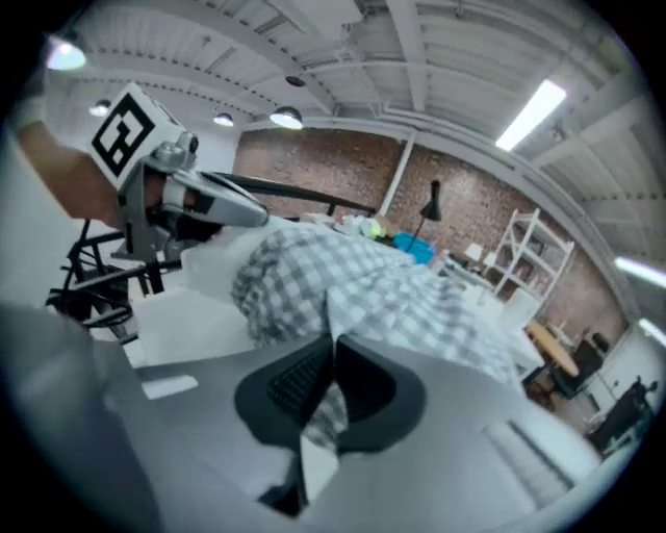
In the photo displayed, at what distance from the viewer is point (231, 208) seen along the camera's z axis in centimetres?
12.8

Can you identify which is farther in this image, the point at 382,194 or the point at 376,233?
the point at 382,194

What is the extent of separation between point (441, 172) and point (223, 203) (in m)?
3.168

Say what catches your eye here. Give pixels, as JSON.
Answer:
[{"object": "bunched pillowcase", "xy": [312, 276]}]

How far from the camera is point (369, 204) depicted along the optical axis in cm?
292.3

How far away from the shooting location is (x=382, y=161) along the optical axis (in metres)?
2.630

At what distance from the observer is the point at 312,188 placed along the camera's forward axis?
11.342ft

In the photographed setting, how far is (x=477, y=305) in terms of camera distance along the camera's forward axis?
29.53 inches

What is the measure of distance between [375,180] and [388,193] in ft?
1.411

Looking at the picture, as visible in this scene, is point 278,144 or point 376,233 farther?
point 278,144

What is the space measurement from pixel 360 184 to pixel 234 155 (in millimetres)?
5232

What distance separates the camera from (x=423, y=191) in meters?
2.404

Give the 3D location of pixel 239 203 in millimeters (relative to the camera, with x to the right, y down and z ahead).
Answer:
(-90, -53, 131)

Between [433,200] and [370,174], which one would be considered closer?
[433,200]

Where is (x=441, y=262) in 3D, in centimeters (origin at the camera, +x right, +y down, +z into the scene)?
(73.9, 2.2, 96.4)

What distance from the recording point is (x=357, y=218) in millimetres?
862

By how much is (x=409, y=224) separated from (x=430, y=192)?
0.678 m

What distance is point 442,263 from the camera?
3.171 feet
